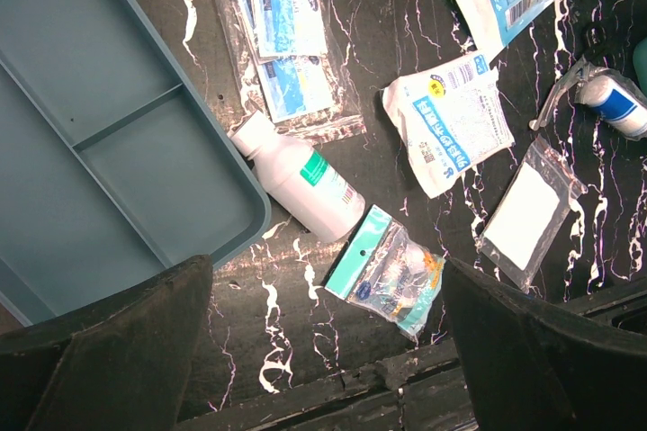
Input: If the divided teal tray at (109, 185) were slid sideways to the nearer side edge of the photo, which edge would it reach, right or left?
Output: left
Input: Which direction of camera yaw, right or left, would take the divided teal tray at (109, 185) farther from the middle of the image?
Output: right
